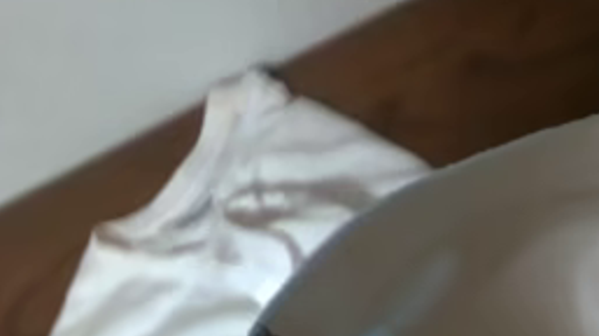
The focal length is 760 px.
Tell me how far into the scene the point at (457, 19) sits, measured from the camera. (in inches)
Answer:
21.8 inches
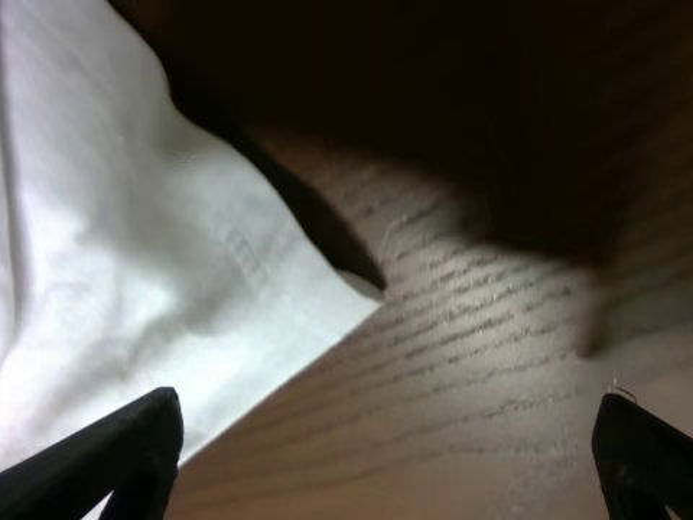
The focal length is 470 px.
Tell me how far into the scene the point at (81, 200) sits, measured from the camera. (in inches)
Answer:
4.5 inches
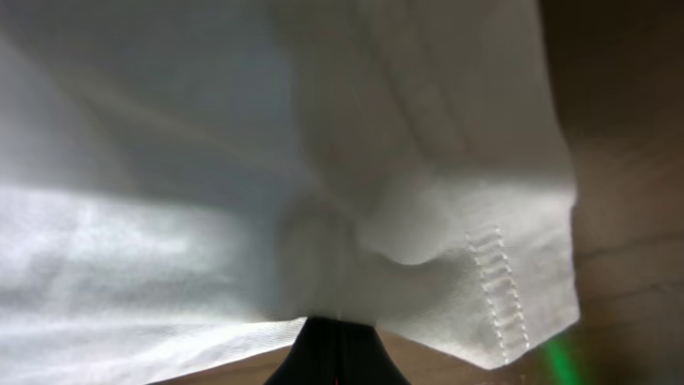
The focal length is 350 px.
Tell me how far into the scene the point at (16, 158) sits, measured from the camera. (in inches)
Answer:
2.7 inches
